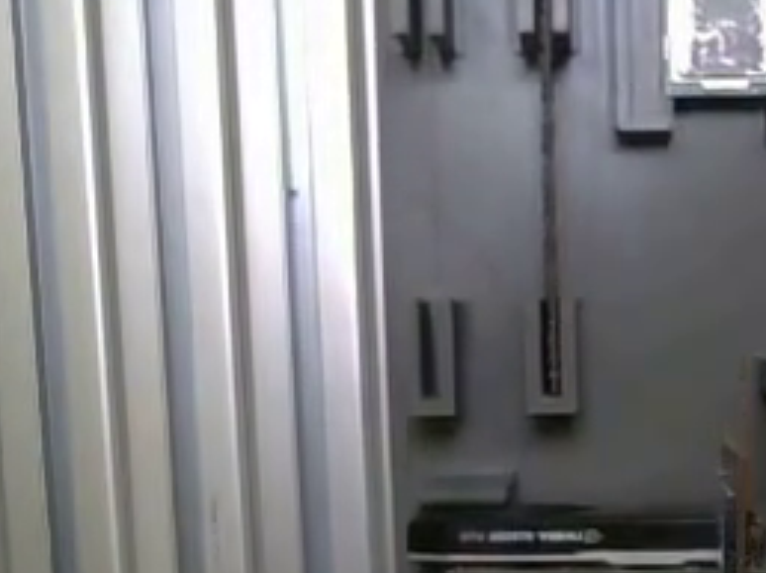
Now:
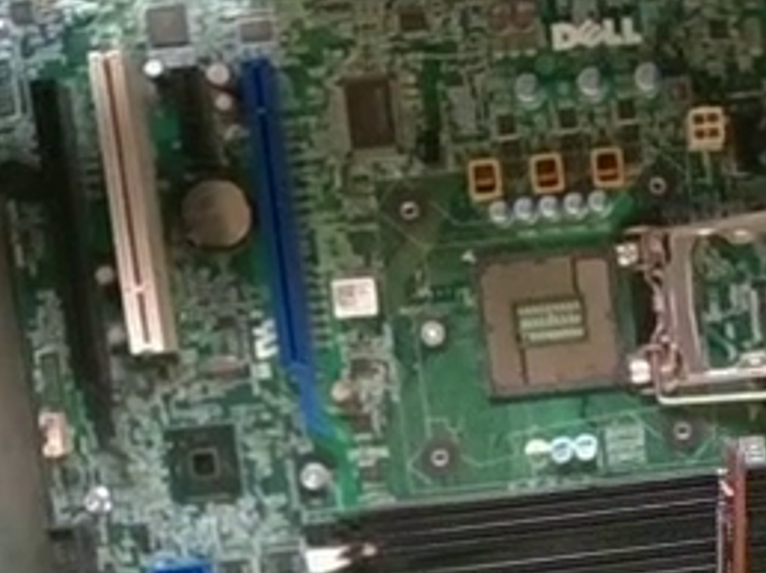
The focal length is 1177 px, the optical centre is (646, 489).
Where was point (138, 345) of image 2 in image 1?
out of view
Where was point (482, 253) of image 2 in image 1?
out of view
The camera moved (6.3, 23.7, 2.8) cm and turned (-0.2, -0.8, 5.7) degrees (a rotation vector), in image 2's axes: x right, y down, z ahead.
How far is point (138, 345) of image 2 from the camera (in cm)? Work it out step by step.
In image 1: out of view, so can't triangulate
Depth by eye ≈ 34.1 cm
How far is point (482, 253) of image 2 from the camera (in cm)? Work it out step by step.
In image 1: out of view, so can't triangulate
Depth by eye ≈ 35.7 cm
